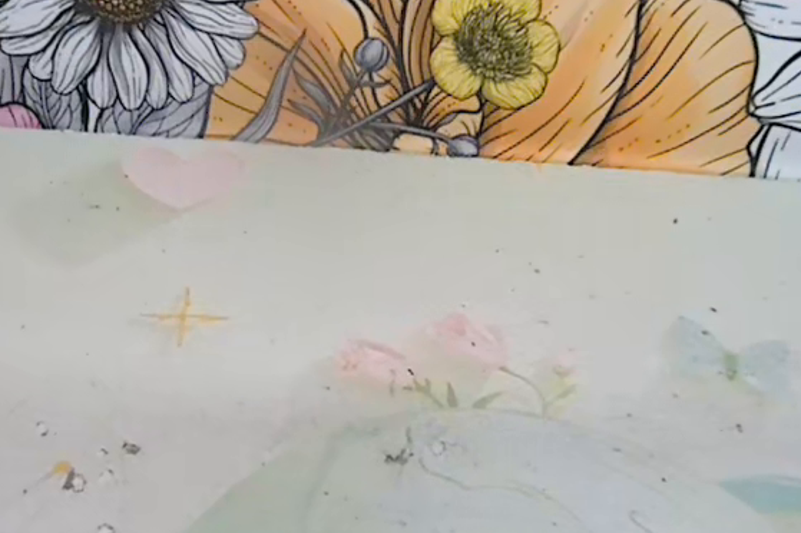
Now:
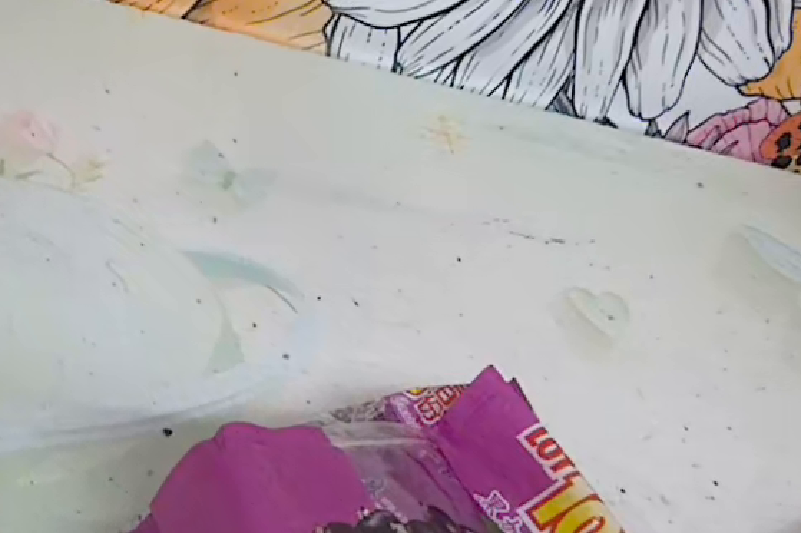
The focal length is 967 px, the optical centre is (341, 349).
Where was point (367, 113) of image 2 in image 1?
out of view
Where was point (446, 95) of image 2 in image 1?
out of view
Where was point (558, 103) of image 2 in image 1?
out of view
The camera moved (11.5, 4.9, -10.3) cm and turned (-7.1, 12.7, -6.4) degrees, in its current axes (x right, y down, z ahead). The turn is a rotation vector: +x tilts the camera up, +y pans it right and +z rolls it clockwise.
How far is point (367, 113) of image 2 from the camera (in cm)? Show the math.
Match in image 1: out of view, so can't triangulate
Depth ~ 54.3 cm
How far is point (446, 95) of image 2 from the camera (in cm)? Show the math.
Match in image 1: out of view, so can't triangulate
Depth ~ 58.2 cm
